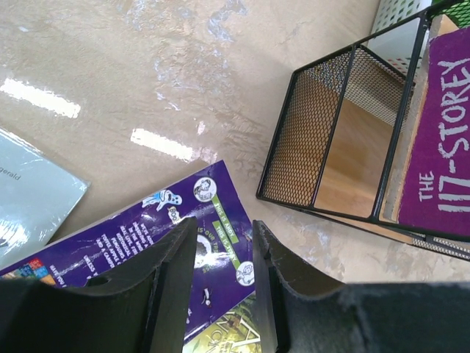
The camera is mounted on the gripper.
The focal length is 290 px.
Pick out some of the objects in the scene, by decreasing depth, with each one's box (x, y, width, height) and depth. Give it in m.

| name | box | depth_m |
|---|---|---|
| white plastic basket | [367, 0, 65, 74] | 0.340 |
| black wire mesh organizer | [256, 0, 214, 260] | 0.334 |
| yellow green book | [183, 293, 78, 60] | 0.283 |
| purple book | [0, 161, 254, 181] | 0.266 |
| light blue book | [0, 129, 87, 139] | 0.222 |
| purple book | [398, 27, 72, 209] | 0.173 |

